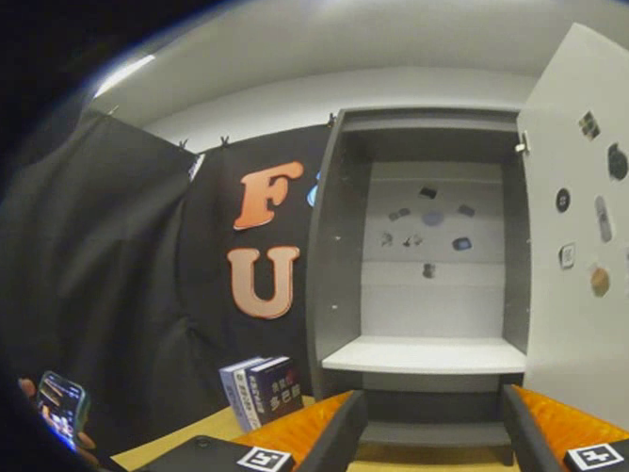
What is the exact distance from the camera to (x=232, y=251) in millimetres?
1191

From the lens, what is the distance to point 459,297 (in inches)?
27.83

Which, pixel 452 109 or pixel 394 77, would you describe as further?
pixel 394 77

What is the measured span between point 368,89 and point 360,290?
4.182 ft

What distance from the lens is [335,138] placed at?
0.611m

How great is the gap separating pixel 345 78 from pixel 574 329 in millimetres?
1755

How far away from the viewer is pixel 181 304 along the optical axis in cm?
119.4

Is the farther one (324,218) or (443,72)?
(443,72)

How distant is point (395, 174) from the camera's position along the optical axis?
2.747 ft

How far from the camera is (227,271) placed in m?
1.178

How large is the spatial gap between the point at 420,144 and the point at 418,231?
0.263m

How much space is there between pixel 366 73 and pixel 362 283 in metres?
1.405

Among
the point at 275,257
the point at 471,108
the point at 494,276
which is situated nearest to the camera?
the point at 471,108

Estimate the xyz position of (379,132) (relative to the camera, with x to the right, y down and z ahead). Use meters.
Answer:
(0.122, -0.266, 0.644)

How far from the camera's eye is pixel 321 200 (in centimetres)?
57.2

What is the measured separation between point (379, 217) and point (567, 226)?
21.51 inches

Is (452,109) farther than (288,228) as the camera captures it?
No

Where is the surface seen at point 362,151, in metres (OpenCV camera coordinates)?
(0.110, -0.255, 0.779)

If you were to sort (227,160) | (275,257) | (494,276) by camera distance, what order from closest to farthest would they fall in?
(494,276) → (275,257) → (227,160)

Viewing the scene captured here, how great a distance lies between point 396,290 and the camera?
0.772m

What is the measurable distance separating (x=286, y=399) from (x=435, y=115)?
81.1 centimetres

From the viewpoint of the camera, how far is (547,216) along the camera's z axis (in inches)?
14.35

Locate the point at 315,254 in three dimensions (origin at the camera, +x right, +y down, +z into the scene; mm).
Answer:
(2, 38, 552)
